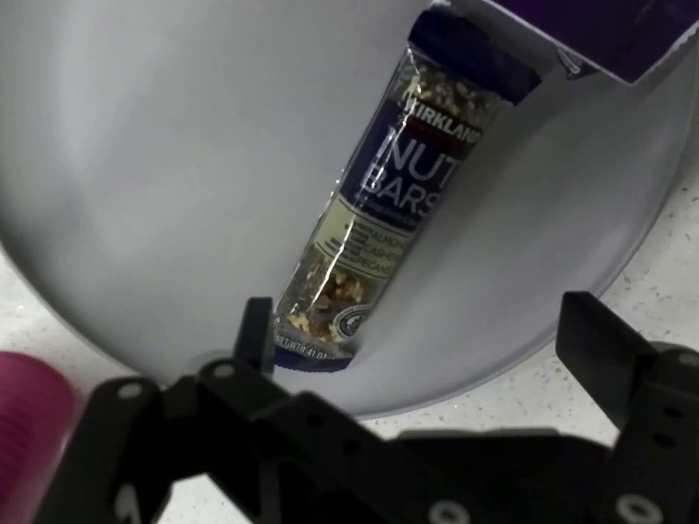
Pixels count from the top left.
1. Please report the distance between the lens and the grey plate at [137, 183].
20.5 cm.
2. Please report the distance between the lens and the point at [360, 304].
22.0 cm.
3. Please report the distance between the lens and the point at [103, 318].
22.4 cm.
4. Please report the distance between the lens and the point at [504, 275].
24.0 cm.
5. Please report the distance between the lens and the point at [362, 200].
19.8 cm.
